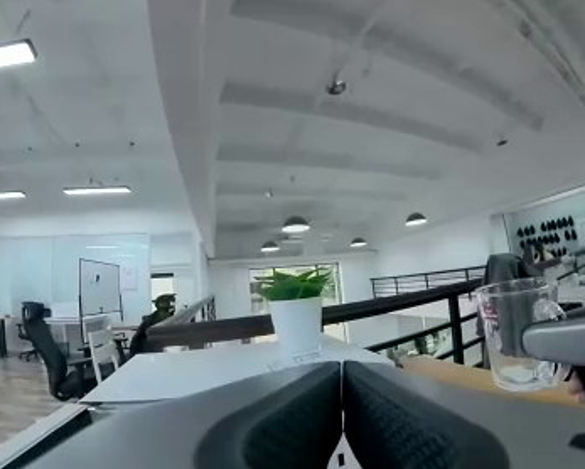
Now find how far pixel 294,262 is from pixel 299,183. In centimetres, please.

279.5

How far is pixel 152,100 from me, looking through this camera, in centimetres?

355.2

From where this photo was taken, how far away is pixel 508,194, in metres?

5.441

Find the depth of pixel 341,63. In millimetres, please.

3075

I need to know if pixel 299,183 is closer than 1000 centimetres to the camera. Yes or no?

yes

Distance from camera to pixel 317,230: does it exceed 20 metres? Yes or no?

no

